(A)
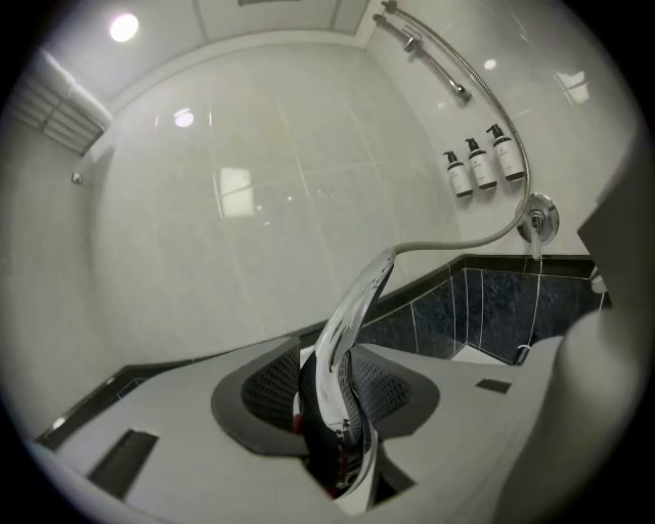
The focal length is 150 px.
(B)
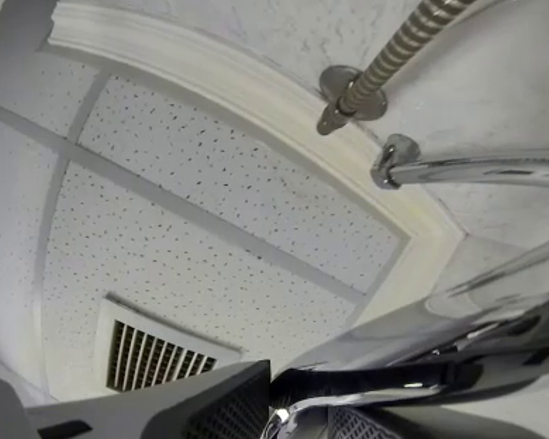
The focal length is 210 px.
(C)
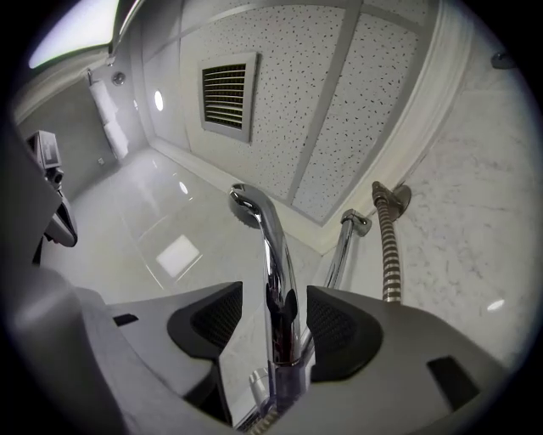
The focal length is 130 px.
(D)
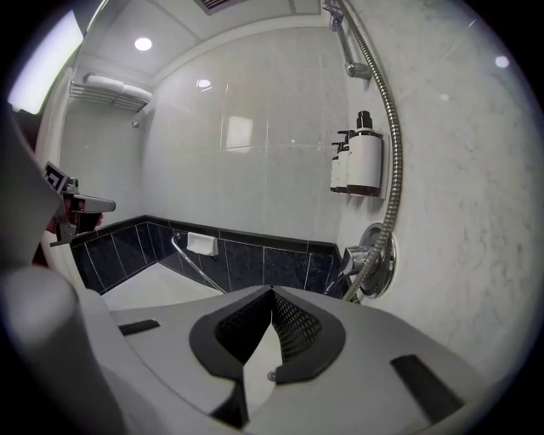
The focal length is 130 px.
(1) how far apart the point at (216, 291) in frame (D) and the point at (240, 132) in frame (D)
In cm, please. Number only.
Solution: 100.6
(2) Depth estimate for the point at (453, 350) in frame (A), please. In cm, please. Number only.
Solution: 54.5
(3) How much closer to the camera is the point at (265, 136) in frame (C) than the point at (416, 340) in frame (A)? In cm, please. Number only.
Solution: 15.1
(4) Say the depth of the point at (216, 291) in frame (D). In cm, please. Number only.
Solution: 81.8
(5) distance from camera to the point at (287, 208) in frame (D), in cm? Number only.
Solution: 55.2
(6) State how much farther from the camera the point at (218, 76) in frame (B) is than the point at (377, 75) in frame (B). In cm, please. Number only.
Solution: 14.7
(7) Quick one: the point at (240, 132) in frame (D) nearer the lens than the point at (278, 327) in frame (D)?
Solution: no
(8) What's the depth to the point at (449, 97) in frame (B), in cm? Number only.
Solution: 13.1
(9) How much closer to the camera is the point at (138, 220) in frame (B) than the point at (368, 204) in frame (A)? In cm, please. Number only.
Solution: 13.0
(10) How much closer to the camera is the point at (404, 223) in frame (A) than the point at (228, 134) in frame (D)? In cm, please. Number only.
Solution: 7.4
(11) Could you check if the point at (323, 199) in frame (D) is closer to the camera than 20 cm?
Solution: no
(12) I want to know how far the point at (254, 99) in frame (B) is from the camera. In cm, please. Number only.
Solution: 27.1
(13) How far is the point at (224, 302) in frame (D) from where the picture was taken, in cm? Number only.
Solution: 7.4
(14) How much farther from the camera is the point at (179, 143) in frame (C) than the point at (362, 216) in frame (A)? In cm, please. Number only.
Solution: 15.9
